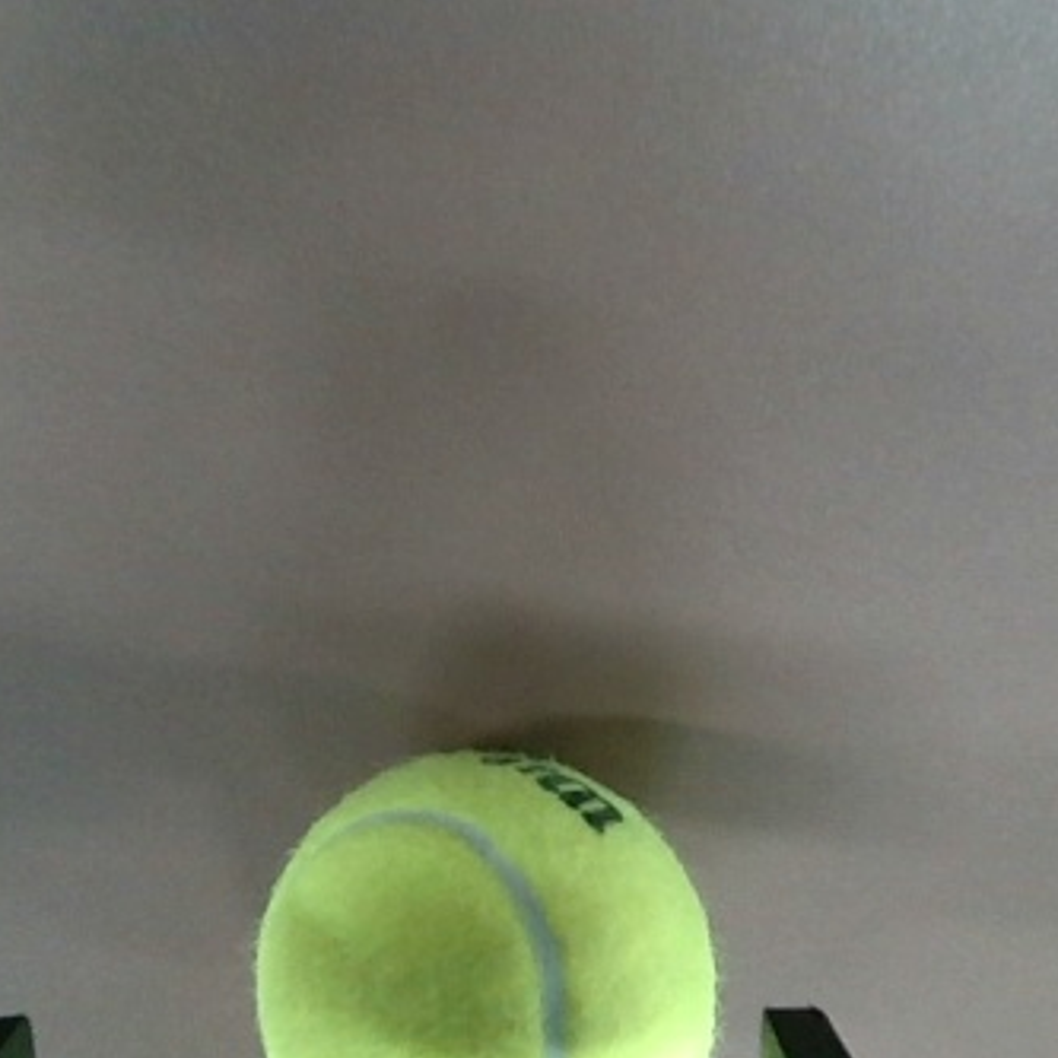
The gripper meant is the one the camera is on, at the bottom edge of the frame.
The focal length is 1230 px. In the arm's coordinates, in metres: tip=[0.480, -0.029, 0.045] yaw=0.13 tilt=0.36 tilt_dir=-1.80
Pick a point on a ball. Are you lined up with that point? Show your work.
Ball: pixel (490, 983)
Where the gripper would land: (399, 1034)
Gap right in the image ≈ 0.013 m
Gap up in the image ≈ 0.012 m
Image right, in the arm's axes = (cos(yaw), sin(yaw)) = (cos(0.13), sin(0.13)) = (0.992, 0.130)
Image up, in the arm's axes = (-sin(yaw), cos(yaw)) = (-0.130, 0.992)
Move = gap right * image right + gap up * image up = 0.013 * (0.992, 0.130) + 0.012 * (-0.130, 0.992) = (0.011, 0.014) m
Target = tip + move = (0.480, -0.029) + (0.011, 0.014) = (0.491, -0.015) m
Length of the move = sqrt(0.011^2 + 0.014^2) = 0.018 m
Lined up (within 0.02 m)? 0.018 < 0.02, so yes
